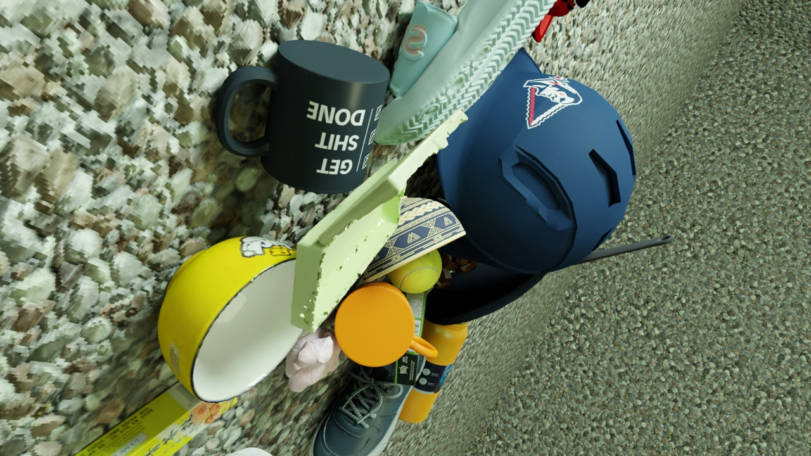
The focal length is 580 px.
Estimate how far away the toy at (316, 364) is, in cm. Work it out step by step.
Endpoints: (285, 374), (337, 343)
True size: about 6.3 cm
Apparent size = sqrt((337 - 285)^2 + (374 - 343)^2) = 61 px
Distance = focal length * true size / apparent size = 580 * 6.3 / 61 = 59.9 cm
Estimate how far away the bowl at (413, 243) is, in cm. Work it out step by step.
Endpoints: (362, 275), (462, 226)
True size: about 11.3 cm
Apparent size = sqrt((462 - 362)^2 + (275 - 226)^2) = 111 px
Distance = focal length * true size / apparent size = 580 * 11.3 / 111 = 59.0 cm
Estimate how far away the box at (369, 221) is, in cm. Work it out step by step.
Endpoints: (460, 110), (291, 322)
True size: about 20.0 cm
Apparent size = sqrt((460 - 291)^2 + (322 - 110)^2) = 271 px
Distance = focal length * true size / apparent size = 580 * 20.0 / 271 = 42.8 cm
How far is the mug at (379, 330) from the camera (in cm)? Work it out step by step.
Endpoints: (341, 350), (437, 350)
True size: about 9.9 cm
Apparent size = 437 - 341 = 96 px
Distance = focal length * true size / apparent size = 580 * 9.9 / 96 = 59.8 cm
